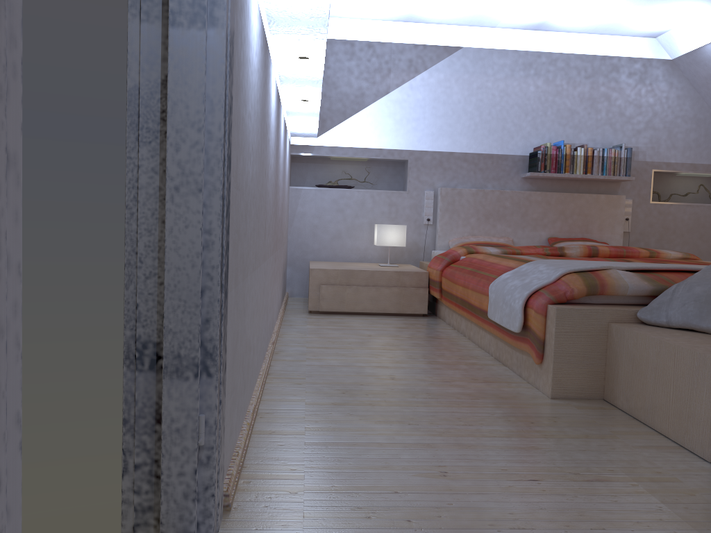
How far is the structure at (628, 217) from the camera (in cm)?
549.1
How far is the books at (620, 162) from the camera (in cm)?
534.3
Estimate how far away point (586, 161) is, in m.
5.246
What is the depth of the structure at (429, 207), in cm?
535.2
